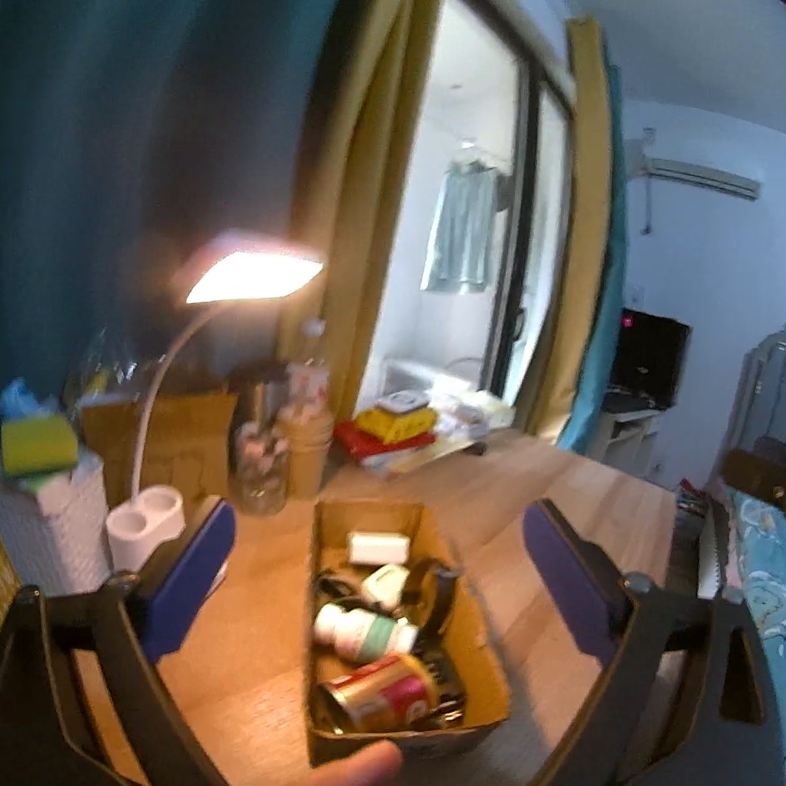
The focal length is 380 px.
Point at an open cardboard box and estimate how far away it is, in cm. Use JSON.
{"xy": [480, 655], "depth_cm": 21.6}
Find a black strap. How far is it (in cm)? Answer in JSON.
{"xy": [433, 593], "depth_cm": 28.1}
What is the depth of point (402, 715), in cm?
17.3
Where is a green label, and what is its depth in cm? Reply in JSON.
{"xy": [367, 627], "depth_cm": 25.0}
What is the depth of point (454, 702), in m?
0.20
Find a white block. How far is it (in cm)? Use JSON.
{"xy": [378, 546], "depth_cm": 35.4}
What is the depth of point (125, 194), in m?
0.31
